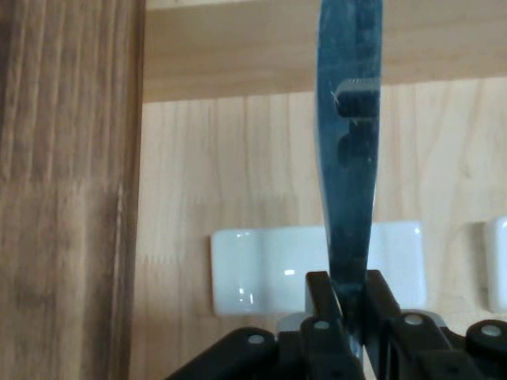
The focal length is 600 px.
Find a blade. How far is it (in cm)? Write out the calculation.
Position in the image: (349, 40)
Endpoints: (318, 157), (377, 159)
Size in pixels = √((377 - 318)² + (159 - 157)²) = 59 px
True size ≈ 1.7 cm
Distance from the camera = focal length · true size / size in pixels = 600 · 1.7 / 59 = 17.3 cm
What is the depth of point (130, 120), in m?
0.229
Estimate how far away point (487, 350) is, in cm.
14.1
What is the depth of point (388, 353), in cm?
15.7
